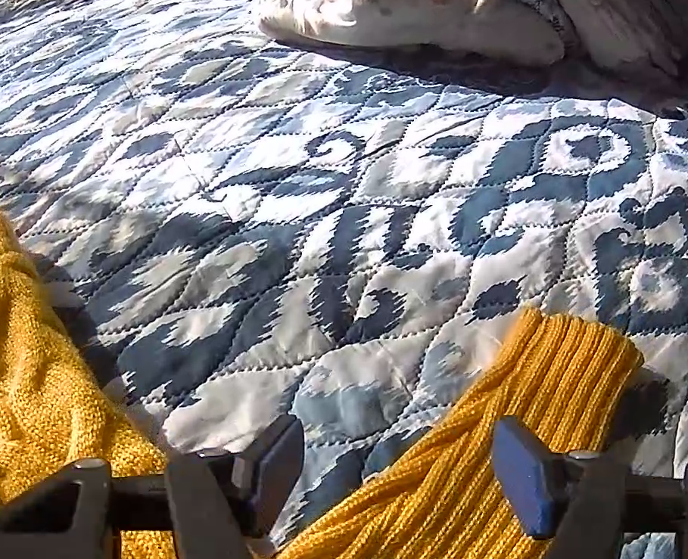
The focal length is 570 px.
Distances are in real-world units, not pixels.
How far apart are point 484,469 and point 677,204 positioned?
245 mm

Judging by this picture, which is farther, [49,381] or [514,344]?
[514,344]

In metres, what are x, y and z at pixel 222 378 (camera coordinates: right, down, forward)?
(-0.054, 0.043, 0.242)

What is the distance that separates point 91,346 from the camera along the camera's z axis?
0.822ft

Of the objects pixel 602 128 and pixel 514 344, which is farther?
pixel 602 128

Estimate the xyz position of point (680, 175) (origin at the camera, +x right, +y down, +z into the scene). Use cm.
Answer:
(23.9, -7.8, 34.8)

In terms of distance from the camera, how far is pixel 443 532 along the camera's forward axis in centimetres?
18.1

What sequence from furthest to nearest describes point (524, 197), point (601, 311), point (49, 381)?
1. point (524, 197)
2. point (601, 311)
3. point (49, 381)

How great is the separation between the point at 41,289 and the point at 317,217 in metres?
0.15

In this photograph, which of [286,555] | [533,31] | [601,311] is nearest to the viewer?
[286,555]

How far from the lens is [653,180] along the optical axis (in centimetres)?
34.4

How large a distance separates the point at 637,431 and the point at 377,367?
12.1 centimetres

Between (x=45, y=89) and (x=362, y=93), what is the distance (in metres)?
0.28

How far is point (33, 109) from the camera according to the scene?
402mm

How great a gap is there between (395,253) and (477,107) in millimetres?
172

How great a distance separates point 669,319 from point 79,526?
285mm

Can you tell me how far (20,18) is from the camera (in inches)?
22.77

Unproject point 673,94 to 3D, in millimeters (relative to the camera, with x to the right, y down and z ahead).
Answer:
(302, -177, 441)

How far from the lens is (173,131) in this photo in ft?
1.22

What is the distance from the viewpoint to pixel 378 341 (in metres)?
0.26

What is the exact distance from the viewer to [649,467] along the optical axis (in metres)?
0.21

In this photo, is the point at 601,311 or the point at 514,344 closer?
the point at 514,344

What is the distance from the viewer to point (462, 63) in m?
0.45
